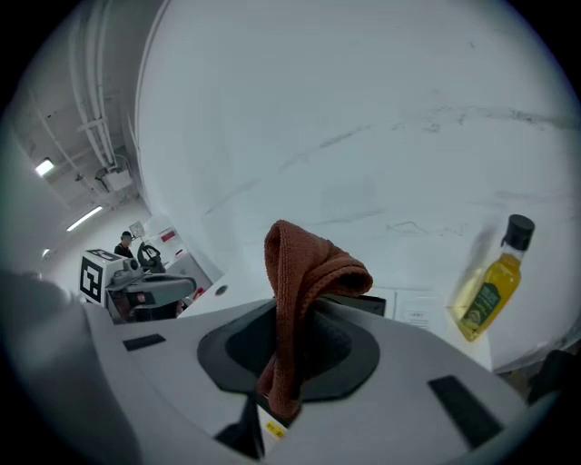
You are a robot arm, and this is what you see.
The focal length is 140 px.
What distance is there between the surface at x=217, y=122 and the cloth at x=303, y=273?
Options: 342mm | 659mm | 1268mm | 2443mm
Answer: 342mm
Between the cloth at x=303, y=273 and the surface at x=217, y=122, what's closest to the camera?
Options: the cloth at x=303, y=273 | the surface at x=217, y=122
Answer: the cloth at x=303, y=273
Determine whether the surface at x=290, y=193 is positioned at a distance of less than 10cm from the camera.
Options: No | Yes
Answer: No
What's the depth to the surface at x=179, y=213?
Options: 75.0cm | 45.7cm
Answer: 75.0cm
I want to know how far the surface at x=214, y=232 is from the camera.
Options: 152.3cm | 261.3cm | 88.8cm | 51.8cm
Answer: 51.8cm
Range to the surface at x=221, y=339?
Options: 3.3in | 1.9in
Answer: 1.9in
